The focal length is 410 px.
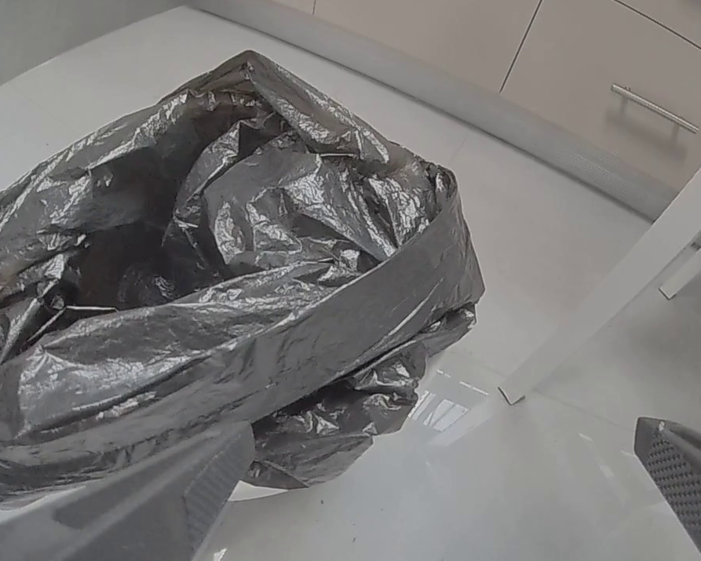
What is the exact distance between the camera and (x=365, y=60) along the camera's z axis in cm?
73.8

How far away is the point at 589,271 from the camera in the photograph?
547 mm

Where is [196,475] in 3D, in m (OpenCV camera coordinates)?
(-0.030, 0.037, 0.075)

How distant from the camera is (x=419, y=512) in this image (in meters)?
0.35

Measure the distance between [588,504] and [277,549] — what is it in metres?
0.31

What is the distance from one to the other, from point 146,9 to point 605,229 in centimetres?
106.9

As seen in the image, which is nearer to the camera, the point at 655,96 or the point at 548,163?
the point at 655,96

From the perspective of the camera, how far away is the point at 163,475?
0.07 m

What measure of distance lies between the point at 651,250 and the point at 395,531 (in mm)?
314

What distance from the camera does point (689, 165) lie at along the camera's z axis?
1.605 feet

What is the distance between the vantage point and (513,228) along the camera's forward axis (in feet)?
1.89

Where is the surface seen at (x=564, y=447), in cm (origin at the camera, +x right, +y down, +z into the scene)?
(22.4, 19.0, 39.2)

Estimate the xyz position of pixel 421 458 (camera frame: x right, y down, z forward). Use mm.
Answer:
(63, 173, 379)

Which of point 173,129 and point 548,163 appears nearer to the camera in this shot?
point 173,129

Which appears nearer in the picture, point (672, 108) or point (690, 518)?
point (690, 518)

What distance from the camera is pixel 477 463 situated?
37.9cm

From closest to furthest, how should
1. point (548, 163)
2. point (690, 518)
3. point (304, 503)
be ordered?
point (690, 518)
point (304, 503)
point (548, 163)

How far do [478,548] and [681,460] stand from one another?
34.7 centimetres

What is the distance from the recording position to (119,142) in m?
0.21

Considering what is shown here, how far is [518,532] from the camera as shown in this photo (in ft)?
1.12

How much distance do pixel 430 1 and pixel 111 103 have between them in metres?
0.55

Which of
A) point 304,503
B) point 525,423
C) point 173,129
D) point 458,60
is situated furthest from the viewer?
point 458,60

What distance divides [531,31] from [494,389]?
19.99 inches
